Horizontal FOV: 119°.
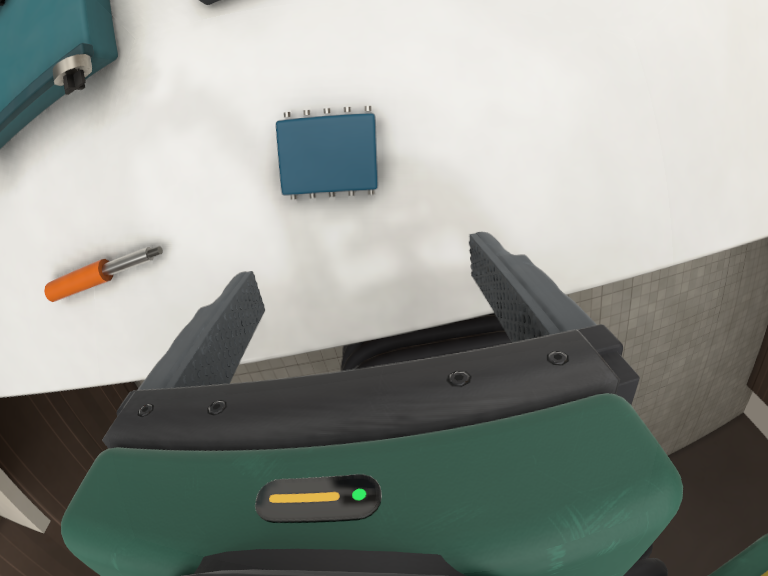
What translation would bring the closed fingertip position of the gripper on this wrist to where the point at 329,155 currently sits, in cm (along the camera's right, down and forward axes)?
(-1.9, -6.6, 0.8)

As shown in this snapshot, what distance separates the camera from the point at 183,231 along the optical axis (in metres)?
0.225

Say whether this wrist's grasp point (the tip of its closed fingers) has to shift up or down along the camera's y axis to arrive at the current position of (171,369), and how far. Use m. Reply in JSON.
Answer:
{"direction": "down", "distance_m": 0.034}

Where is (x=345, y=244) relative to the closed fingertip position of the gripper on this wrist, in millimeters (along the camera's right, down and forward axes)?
(-14, -20, 49)

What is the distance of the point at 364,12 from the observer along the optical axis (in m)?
0.174

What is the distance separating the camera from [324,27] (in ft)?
0.580

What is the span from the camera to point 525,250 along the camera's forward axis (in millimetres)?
240

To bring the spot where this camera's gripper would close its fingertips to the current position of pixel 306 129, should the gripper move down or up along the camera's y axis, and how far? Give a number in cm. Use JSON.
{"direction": "up", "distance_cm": 8.0}

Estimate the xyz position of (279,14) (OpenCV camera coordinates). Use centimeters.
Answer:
(-6.2, -16.3, 17.1)

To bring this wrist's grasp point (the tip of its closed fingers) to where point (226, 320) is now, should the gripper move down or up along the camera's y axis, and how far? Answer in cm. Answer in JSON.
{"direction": "down", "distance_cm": 2.1}

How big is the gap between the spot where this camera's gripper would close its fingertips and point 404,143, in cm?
8.6

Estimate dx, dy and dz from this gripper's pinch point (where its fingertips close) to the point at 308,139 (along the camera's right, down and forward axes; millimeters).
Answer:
(-31, -74, 4)

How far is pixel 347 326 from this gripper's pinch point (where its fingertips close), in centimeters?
8.4

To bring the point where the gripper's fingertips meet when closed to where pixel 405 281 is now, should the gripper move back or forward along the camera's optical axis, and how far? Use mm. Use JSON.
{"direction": "forward", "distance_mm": 62}

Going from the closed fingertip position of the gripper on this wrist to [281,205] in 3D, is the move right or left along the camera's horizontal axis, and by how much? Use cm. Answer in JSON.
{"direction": "left", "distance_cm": 5.4}

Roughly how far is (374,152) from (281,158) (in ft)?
0.172

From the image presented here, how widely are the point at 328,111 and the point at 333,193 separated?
50 mm

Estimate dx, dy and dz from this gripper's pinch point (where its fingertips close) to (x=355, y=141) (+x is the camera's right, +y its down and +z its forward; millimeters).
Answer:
(-5, -73, 6)

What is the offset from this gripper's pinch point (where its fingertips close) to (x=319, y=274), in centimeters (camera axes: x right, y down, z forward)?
(-3.2, -0.2, 5.7)

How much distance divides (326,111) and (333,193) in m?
0.050
